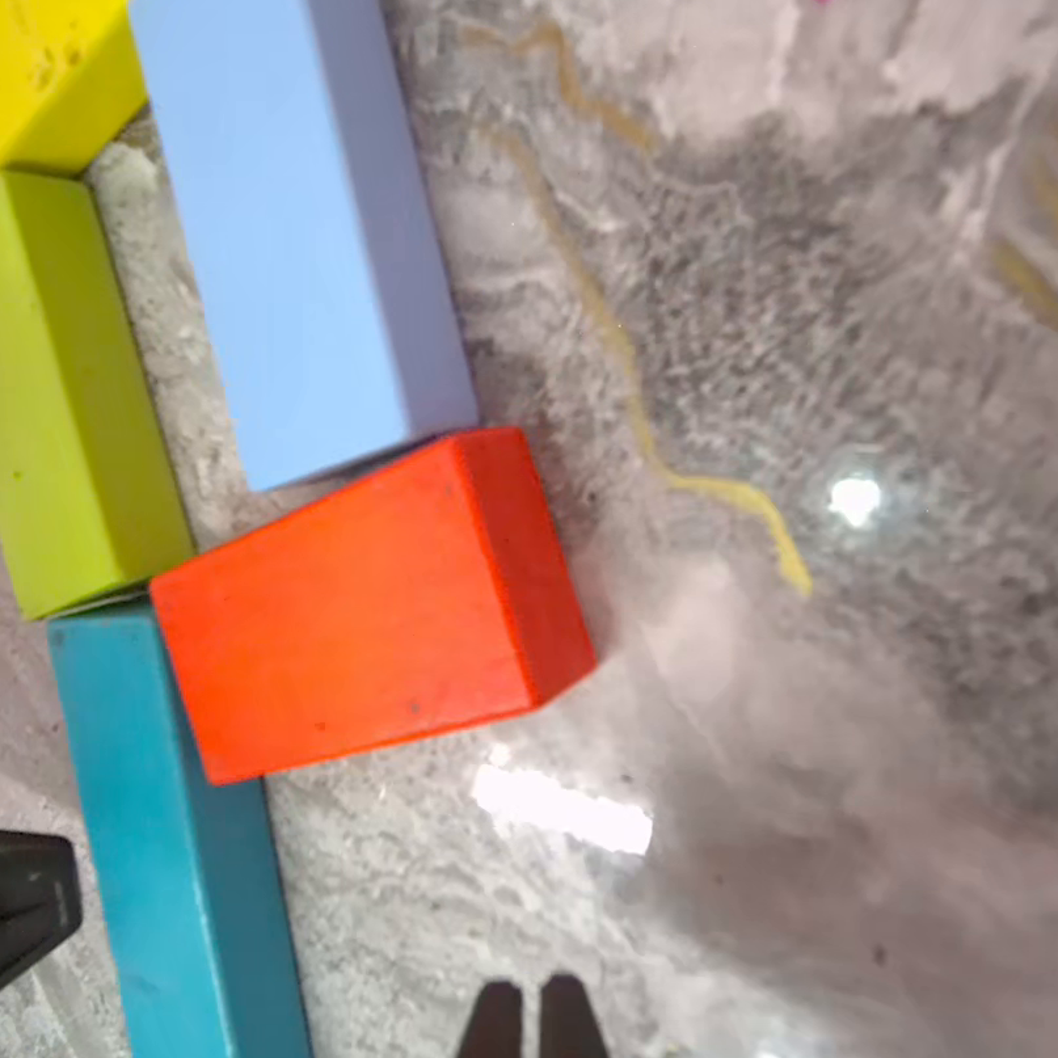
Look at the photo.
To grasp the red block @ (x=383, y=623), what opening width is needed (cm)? Maybe 2.8 centimetres.
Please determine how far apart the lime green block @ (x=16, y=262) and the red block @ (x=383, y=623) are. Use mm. Somewhere around 82 millimetres.
